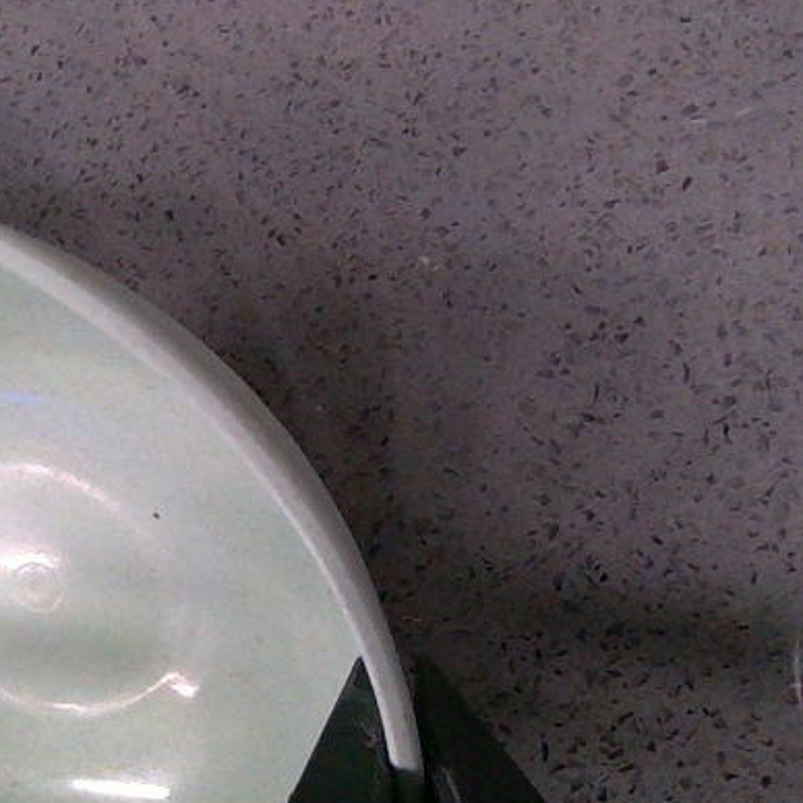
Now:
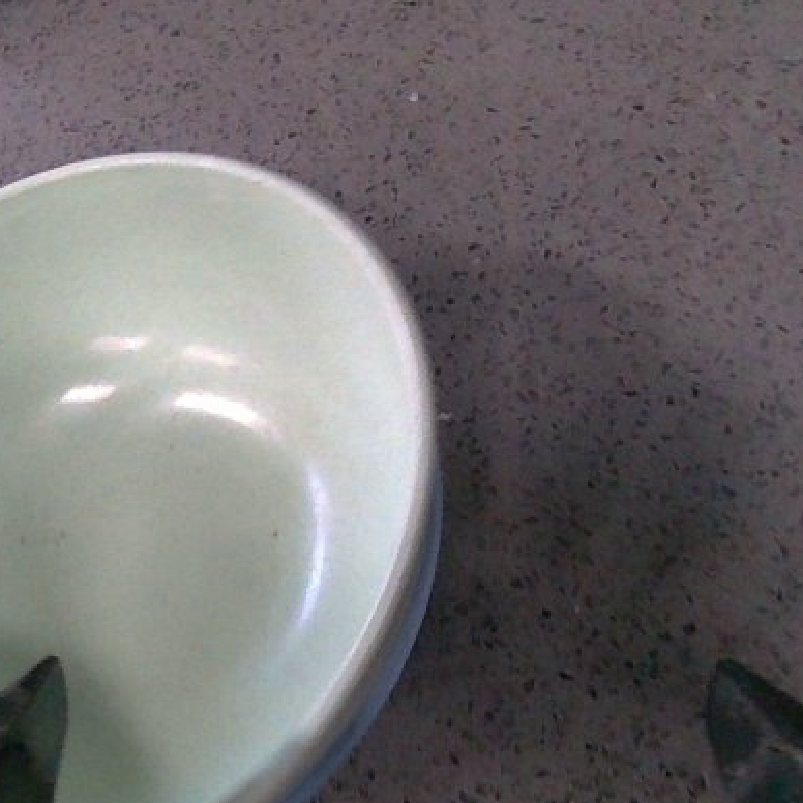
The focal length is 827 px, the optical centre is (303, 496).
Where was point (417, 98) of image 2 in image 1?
out of view
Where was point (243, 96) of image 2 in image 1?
out of view
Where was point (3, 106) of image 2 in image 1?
out of view
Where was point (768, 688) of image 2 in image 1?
on the gripper
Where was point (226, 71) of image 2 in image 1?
out of view
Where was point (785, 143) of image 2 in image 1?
out of view
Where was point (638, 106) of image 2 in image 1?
out of view
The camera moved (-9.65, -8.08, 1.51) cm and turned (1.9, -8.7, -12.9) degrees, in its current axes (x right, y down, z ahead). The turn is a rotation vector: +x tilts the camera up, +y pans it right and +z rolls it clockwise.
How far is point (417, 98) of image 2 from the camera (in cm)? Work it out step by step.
Same point in image 1: out of view, so can't triangulate
Depth by eye ≈ 22.7 cm
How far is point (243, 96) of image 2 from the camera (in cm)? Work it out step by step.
Same point in image 1: out of view, so can't triangulate
Depth by eye ≈ 24.1 cm
